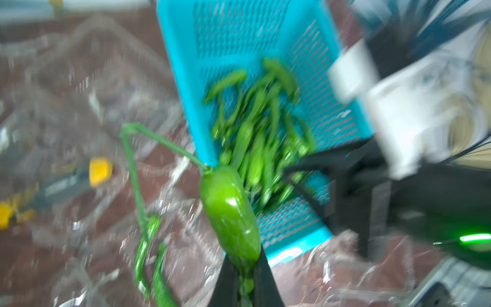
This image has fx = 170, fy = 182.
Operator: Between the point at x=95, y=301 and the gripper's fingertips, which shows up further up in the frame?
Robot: the gripper's fingertips
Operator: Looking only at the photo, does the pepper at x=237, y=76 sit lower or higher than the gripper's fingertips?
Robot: higher
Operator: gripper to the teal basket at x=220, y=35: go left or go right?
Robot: left
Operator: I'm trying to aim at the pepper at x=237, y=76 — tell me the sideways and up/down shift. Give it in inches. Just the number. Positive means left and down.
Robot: (+0.5, -2.5)
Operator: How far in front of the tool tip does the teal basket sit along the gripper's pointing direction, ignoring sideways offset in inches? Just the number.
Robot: 11.5
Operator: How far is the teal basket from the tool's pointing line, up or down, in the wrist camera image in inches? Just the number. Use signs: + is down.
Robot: -4.9
